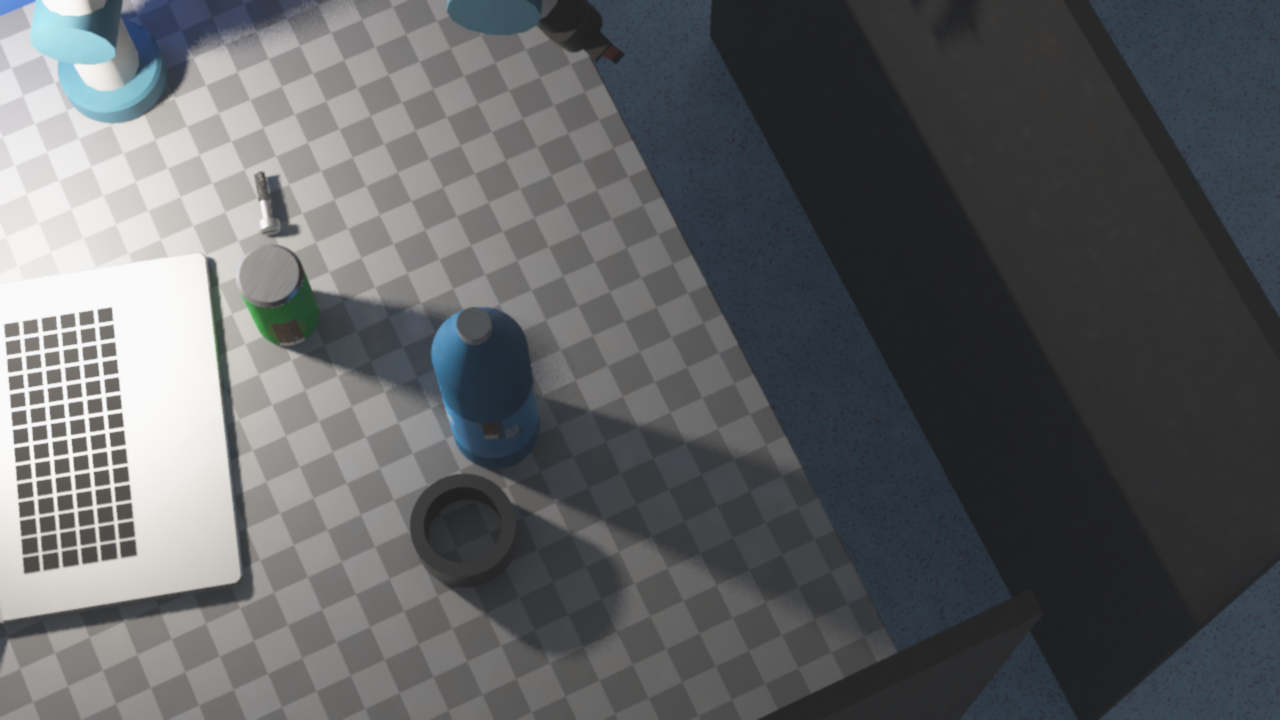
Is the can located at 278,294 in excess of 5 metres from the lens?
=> no
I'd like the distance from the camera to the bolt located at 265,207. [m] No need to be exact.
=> 2.3 metres
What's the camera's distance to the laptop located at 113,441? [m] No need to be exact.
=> 2.2 metres
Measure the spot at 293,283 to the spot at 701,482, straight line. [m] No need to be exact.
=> 0.4 metres
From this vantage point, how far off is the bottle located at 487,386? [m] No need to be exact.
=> 2.0 metres
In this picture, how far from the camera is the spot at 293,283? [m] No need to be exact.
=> 2.2 metres
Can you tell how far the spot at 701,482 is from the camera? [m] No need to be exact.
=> 2.2 metres
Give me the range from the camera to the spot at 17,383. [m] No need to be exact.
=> 2.3 metres
